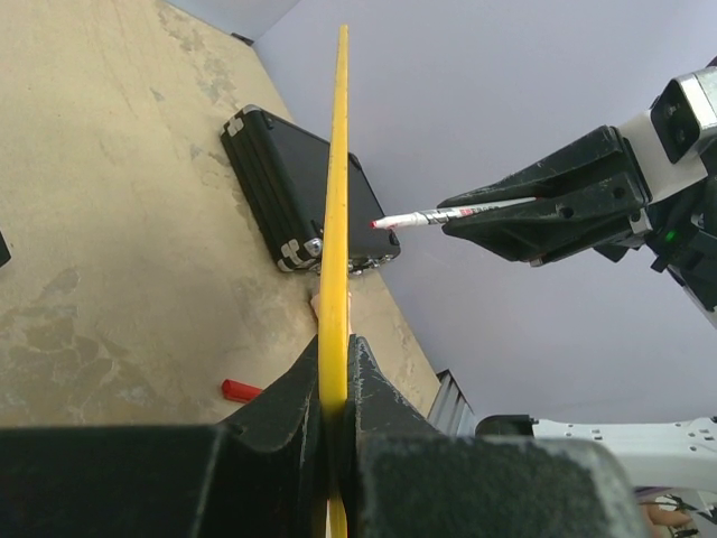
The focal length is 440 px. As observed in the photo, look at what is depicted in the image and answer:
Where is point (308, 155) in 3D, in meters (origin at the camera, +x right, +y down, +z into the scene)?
(-0.078, -0.160, 0.594)

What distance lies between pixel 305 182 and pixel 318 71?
1.225 feet

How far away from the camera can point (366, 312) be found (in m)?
0.671

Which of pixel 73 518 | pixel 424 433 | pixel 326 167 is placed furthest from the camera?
pixel 326 167

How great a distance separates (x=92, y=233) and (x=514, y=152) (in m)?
0.619

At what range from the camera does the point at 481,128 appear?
729mm

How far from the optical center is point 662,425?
18.51 inches

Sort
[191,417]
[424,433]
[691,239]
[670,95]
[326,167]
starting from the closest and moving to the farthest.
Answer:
[424,433], [670,95], [191,417], [691,239], [326,167]

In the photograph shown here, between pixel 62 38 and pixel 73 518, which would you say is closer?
pixel 73 518

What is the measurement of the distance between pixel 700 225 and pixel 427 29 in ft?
1.848

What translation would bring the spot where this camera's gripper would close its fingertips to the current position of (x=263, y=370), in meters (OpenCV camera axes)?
(-0.088, 0.068, 0.265)

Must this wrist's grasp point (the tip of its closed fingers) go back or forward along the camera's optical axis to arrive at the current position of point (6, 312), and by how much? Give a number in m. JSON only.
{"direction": "forward", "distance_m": 0.105}

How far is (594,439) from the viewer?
0.473 meters

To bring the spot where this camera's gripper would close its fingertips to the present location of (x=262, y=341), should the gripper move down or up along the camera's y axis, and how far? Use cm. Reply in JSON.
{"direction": "down", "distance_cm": 4.4}

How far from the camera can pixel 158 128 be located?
1.490 ft

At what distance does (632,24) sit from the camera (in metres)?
0.634

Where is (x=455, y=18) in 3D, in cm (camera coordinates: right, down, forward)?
(14.8, -42.0, 71.6)

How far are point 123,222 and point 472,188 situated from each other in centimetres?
55.6

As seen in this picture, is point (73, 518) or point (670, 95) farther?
point (670, 95)

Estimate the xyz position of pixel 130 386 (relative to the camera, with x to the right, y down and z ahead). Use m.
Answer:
(-0.161, 0.077, 0.296)

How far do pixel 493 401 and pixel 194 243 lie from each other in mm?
610

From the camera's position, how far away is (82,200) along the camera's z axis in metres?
0.334

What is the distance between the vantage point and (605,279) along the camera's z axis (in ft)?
2.302

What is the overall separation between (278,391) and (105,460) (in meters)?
0.062

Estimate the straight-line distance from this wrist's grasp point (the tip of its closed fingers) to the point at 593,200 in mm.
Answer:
223

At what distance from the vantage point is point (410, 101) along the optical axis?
2.498ft

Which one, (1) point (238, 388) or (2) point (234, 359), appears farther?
(2) point (234, 359)
